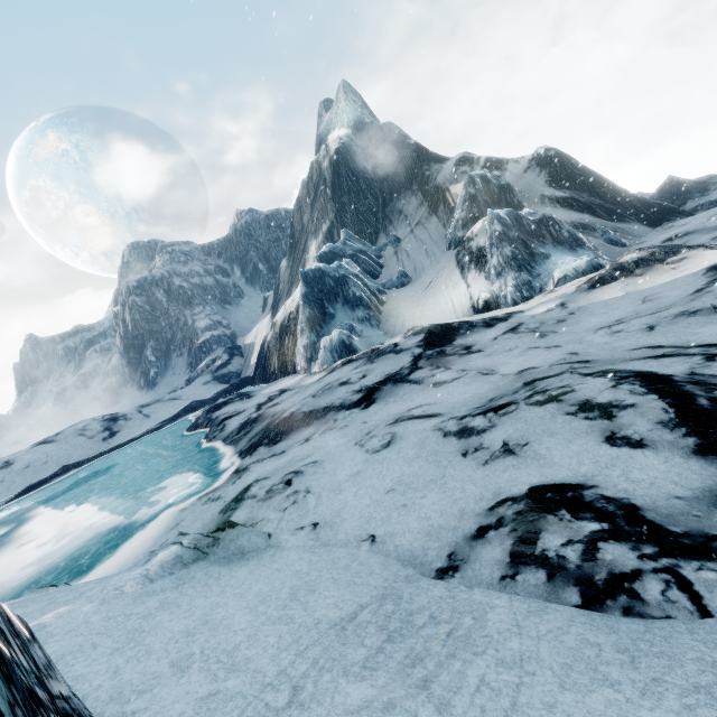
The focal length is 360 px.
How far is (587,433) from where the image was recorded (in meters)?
4.86

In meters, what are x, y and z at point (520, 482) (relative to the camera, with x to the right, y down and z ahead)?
(2.03, 1.55, 4.49)

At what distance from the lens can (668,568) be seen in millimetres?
2504

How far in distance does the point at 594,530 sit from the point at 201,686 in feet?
11.0

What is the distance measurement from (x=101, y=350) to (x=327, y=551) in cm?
8233

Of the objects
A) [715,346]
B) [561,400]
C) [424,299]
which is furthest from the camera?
[424,299]

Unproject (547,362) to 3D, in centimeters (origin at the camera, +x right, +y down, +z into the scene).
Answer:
(460, 10, 873)

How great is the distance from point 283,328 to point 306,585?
2849 cm

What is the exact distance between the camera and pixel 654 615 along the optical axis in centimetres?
226

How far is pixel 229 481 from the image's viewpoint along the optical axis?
33.4 feet

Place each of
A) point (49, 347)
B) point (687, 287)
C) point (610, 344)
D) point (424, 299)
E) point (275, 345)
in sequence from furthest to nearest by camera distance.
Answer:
point (49, 347)
point (275, 345)
point (424, 299)
point (687, 287)
point (610, 344)

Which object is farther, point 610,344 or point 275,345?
point 275,345

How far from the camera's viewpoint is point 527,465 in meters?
4.82

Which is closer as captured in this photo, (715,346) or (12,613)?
(12,613)

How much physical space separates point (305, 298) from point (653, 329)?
22.9 meters

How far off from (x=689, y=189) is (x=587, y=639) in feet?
172

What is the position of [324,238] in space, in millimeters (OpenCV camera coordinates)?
(-3961, -13962, 41562)

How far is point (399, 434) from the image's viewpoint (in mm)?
7719

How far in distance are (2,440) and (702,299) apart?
295 feet

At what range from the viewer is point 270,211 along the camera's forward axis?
7669 cm

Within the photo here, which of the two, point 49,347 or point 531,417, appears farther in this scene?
point 49,347

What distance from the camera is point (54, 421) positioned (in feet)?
182

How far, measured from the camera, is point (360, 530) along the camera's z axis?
4.96m
